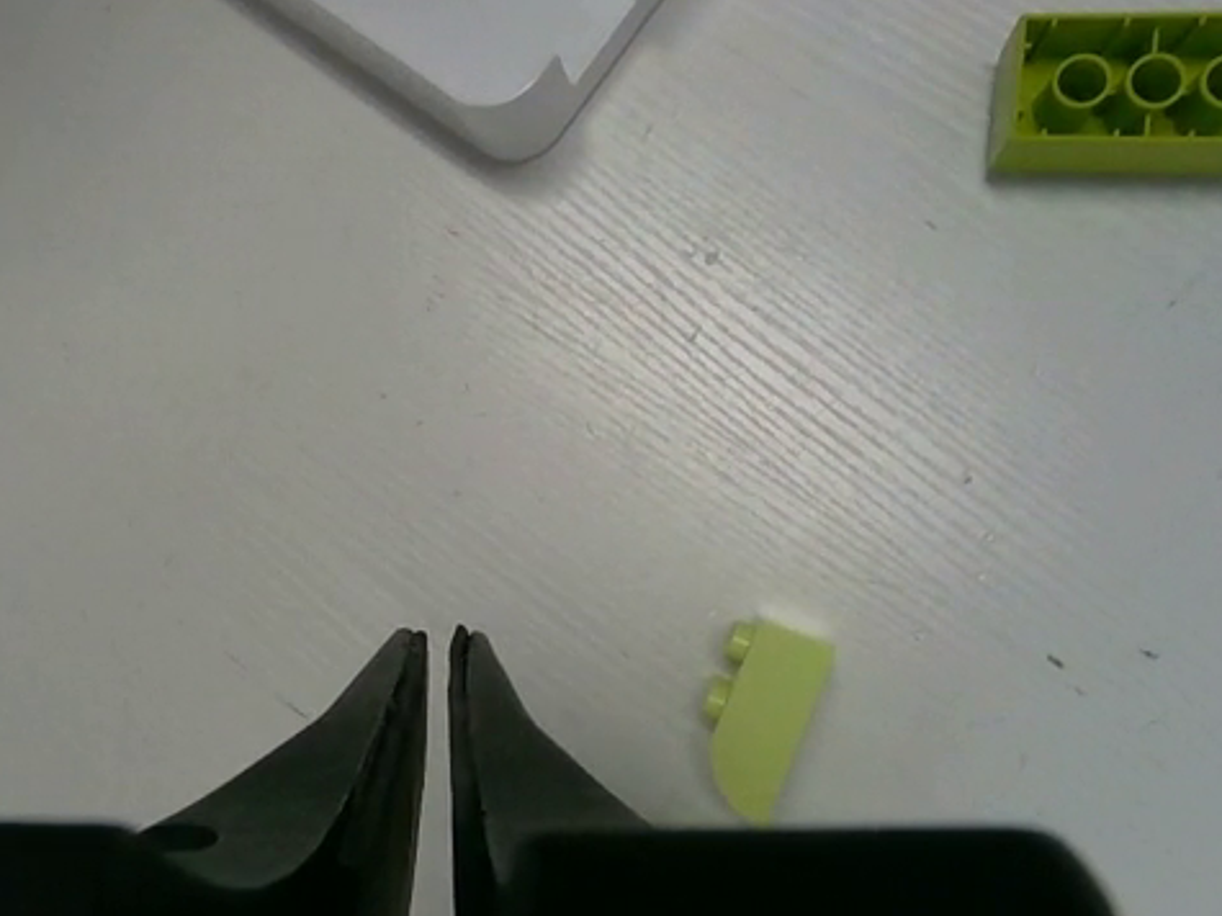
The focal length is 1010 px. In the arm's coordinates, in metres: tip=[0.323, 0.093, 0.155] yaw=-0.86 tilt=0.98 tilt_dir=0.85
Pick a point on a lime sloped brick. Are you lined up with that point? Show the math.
Lime sloped brick: pixel (770, 716)
Spot straight below the gripper: (561, 641)
Error right in the picture ≈ 0.054 m
Error up in the picture ≈ -0.016 m
Picture right, in the arm's axes = (cos(yaw), sin(yaw)) = (cos(-0.86), sin(-0.86)) = (0.652, -0.758)
Picture up, in the arm's axes = (-sin(yaw), cos(yaw)) = (0.758, 0.652)
Move = error right * picture right + error up * picture up = 0.054 * (0.652, -0.758) + (-0.016) * (0.758, 0.652) = (0.023, -0.051) m
New position = tip + move = (0.323, 0.093) + (0.023, -0.051) = (0.346, 0.042) m
Length of the move = sqrt(0.023^2 + (-0.051)^2) = 0.056 m
Lined up (within 0.02 m)? 0.056 >= 0.02, so no
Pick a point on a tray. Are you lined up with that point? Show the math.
Tray: pixel (533, 104)
Spot straight below the gripper: (561, 641)
Error right in the picture ≈ -0.003 m
Error up in the picture ≈ 0.141 m
Picture right, in the arm's axes = (cos(yaw), sin(yaw)) = (cos(-0.86), sin(-0.86)) = (0.652, -0.758)
Picture up, in the arm's axes = (-sin(yaw), cos(yaw)) = (0.758, 0.652)
Move = error right * picture right + error up * picture up = -0.003 * (0.652, -0.758) + 0.141 * (0.758, 0.652) = (0.105, 0.094) m
New position = tip + move = (0.323, 0.093) + (0.105, 0.094) = (0.428, 0.187) m
Length of the move = sqrt(0.105^2 + 0.094^2) = 0.141 m
Lined up (within 0.02 m)? 0.141 >= 0.02, so no
